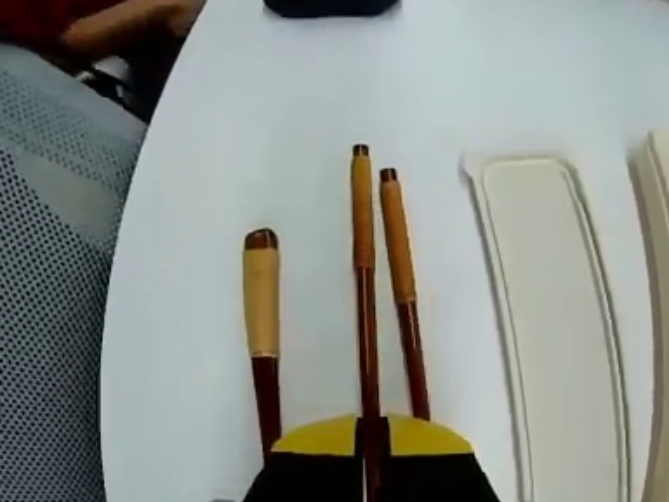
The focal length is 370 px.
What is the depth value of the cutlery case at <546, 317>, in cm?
13.2
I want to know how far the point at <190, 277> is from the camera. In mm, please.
162
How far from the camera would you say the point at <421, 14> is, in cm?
19.9
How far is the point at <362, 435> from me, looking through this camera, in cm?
9.0
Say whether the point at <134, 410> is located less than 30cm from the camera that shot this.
Yes
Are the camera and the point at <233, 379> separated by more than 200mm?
No
